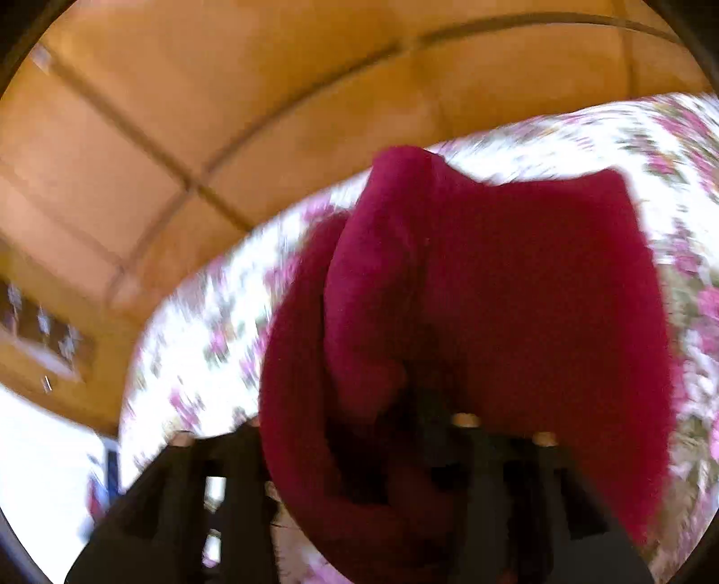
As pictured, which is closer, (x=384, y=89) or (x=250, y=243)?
(x=384, y=89)

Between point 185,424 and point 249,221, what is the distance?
345 mm

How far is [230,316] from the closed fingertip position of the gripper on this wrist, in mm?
263

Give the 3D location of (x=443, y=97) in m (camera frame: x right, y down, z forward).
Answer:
(0.106, -0.255, 0.266)

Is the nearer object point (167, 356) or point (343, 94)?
point (343, 94)

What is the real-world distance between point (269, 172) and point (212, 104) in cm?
14.0

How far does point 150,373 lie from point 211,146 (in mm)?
431

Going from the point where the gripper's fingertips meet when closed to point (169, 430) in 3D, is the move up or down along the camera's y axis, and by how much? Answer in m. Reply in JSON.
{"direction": "down", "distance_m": 0.158}

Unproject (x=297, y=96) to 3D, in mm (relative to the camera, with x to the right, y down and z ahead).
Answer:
(-76, -252, 268)

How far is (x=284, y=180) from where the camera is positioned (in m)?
0.379

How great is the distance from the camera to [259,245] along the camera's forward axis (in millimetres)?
384

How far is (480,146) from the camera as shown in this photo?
10.05 inches

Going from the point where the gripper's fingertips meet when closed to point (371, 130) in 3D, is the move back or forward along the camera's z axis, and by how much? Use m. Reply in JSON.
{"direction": "forward", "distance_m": 0.183}

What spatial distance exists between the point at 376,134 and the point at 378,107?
0.040 m

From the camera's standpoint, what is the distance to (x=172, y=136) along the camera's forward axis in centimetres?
28.0

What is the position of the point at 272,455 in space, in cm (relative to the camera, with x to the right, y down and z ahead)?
(-2.5, 4.4, 6.8)

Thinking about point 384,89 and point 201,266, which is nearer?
point 384,89

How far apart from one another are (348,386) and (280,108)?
13.62 inches

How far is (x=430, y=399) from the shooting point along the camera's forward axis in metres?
0.084

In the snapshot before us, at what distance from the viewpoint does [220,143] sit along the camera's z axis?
310mm

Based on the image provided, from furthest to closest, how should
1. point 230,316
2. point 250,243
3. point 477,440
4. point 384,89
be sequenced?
point 250,243
point 230,316
point 384,89
point 477,440

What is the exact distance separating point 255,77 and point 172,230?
0.332 meters

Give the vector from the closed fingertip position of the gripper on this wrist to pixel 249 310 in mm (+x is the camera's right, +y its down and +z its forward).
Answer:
(-133, -25, 185)

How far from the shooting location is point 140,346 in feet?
1.711

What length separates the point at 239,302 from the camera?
0.333 metres

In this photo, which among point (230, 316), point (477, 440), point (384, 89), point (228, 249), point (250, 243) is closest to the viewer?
point (477, 440)

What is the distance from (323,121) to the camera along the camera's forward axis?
0.986 feet
